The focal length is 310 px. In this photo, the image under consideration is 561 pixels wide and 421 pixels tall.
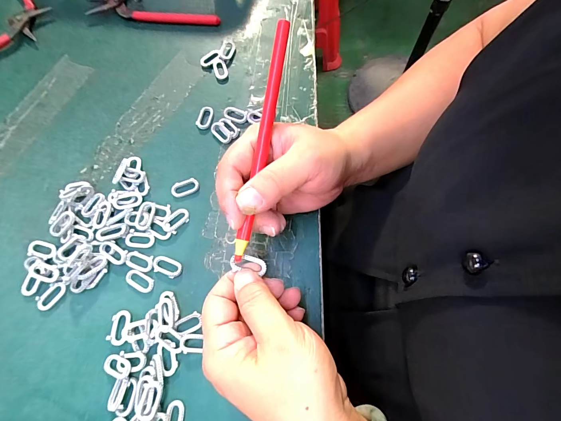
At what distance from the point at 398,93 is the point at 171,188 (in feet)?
0.717

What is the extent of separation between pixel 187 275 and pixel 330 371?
0.139 metres

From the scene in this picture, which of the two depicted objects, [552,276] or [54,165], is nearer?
[552,276]

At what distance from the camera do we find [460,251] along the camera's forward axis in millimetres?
143

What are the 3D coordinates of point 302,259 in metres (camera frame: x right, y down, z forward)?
(0.018, 0.040, 0.250)

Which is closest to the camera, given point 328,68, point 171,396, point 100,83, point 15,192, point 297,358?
point 297,358

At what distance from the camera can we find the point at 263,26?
337 millimetres

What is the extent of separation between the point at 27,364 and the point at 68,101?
0.245 meters

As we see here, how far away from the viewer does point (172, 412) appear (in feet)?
0.704

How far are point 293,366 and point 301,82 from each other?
26.0 centimetres

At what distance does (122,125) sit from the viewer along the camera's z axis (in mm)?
301

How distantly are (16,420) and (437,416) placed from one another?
28.2 cm

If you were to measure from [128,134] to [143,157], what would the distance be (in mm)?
33

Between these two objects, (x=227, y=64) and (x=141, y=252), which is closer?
(x=141, y=252)

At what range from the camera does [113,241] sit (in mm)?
257

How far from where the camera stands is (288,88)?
307 millimetres

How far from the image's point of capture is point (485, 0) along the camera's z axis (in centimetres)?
139.7

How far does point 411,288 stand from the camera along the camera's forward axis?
170 millimetres

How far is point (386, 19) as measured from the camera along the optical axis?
4.351 feet

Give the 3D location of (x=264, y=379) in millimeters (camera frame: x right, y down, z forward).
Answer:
(-8, 86, 155)

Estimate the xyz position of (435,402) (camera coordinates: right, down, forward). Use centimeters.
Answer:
(7.5, 9.2, 14.6)

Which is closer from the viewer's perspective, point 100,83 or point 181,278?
point 181,278

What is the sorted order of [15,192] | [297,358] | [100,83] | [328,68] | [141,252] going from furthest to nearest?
[328,68]
[100,83]
[15,192]
[141,252]
[297,358]
